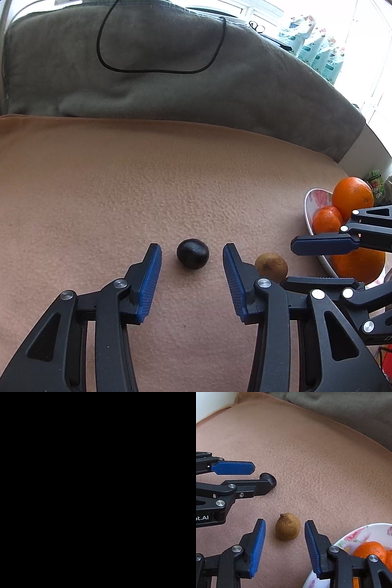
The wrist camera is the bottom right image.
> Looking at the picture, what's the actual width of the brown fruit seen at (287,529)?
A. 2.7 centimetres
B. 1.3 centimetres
A. 2.7 centimetres
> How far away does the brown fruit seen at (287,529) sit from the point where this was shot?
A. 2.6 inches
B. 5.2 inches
B. 5.2 inches
